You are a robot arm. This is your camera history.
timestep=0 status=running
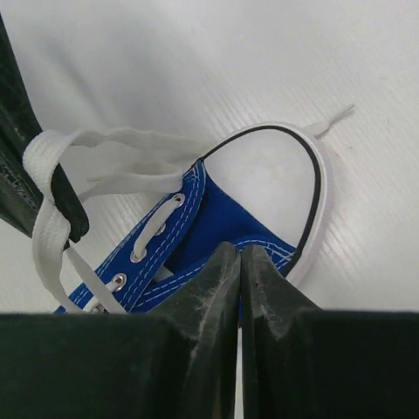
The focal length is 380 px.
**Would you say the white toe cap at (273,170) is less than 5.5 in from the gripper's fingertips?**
yes

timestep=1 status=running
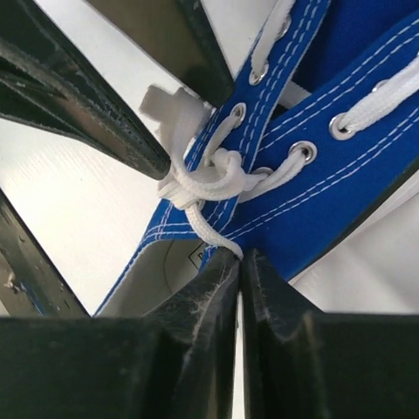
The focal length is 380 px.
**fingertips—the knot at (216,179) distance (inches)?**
1.5

